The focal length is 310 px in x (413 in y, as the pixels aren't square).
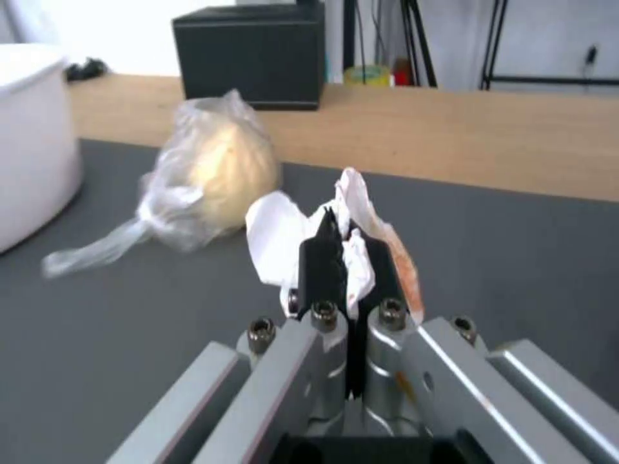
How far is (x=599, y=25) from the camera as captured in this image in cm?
209.8

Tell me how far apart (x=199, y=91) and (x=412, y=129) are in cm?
30.0

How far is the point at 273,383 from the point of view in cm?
6.8

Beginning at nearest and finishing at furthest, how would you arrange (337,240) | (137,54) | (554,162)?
(337,240), (554,162), (137,54)

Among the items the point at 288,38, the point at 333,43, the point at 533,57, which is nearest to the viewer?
the point at 288,38

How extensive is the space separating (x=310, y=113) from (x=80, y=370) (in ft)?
1.143

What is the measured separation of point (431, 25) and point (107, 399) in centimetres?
274.7

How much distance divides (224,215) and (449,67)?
8.847 feet

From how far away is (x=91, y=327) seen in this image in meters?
0.197

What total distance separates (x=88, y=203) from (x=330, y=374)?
0.989 ft

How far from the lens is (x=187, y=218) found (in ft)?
0.721

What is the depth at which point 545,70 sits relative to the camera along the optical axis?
228.6 cm

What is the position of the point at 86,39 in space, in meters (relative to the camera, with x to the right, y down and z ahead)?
(-0.472, -0.304, 0.650)

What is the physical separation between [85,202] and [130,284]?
12.5cm

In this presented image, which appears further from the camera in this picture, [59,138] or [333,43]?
[333,43]

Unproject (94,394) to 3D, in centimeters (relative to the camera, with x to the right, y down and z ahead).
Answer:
(-11.7, 6.6, 16.8)

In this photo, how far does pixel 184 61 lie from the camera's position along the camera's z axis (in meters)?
0.436

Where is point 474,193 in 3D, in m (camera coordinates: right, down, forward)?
(0.150, -0.027, 0.286)

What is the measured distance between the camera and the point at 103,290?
8.57 inches

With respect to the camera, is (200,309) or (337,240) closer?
(337,240)

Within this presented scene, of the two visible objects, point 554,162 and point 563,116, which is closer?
point 554,162

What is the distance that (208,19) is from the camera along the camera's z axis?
16.51 inches

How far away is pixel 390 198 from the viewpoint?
28.4 cm
